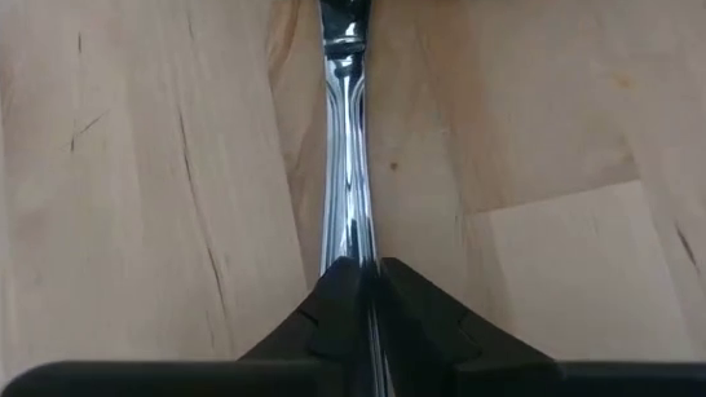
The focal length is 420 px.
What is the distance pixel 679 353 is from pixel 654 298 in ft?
0.041

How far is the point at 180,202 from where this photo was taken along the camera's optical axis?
10.3 cm

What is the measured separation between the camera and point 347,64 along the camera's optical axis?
0.333 ft

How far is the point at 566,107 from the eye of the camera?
0.097 m

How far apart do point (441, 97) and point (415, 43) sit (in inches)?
0.58

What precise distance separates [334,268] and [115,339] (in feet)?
0.191

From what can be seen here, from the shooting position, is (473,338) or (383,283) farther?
(383,283)

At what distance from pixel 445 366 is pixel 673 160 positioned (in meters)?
0.076

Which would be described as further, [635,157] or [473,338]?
[635,157]

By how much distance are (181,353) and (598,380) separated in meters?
0.092

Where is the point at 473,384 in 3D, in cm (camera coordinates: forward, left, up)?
(5.4, -1.6, -2.4)

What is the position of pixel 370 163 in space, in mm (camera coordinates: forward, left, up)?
(98, -4, 8)

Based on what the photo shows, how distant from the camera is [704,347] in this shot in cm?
9.2

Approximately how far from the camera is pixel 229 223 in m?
0.100

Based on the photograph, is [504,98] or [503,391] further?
[504,98]

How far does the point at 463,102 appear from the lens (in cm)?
9.8

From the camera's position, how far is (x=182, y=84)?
0.351ft

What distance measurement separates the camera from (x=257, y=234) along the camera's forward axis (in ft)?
0.322

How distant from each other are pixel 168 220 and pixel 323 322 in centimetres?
5.6

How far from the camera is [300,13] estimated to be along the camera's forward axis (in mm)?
104

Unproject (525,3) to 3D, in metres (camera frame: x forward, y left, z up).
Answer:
(0.101, -0.041, 0.046)
